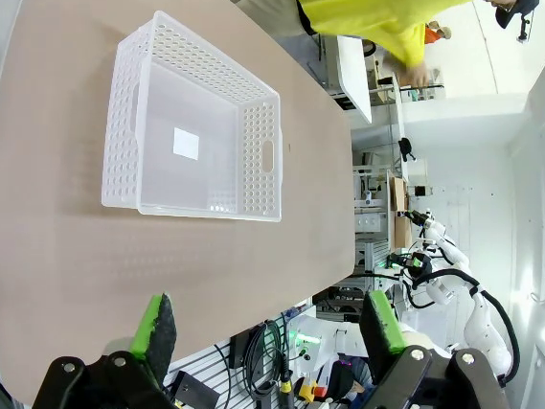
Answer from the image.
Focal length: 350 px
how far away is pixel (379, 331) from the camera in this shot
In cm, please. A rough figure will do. The camera is 11 centimetres from pixel (379, 331).
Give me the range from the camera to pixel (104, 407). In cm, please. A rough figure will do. Roughly 9 centimetres from the viewpoint.
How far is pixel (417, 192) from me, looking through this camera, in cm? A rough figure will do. It's about 405 centimetres away.
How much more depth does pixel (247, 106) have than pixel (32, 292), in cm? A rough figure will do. It's 32 centimetres deeper.
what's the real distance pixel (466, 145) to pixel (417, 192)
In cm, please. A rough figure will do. They're about 104 centimetres apart.
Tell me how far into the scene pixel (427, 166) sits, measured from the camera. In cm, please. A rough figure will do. Depth: 436 centimetres.
